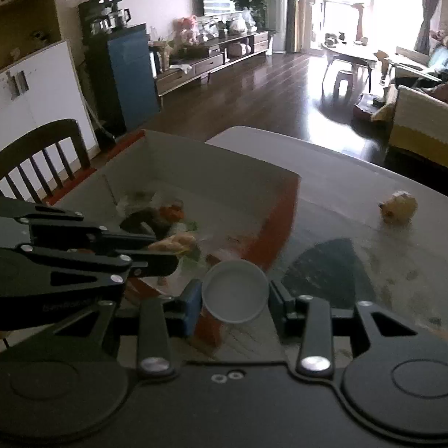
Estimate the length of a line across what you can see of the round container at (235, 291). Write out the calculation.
Actual size ~ 3.3 cm
Edges: (235, 259), (235, 324)
Size in the image = 324 - 259 = 65 px
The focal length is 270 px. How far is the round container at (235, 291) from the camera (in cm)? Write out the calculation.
Distance from the camera = focal length * actual size / size in the image = 270 * 3.3 / 65 = 13.7 cm
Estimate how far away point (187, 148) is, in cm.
41.0
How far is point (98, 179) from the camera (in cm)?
38.6
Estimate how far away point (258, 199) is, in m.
0.400
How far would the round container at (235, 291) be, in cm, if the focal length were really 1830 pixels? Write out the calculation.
Distance from the camera = focal length * actual size / size in the image = 1830 * 3.3 / 65 = 92.9 cm
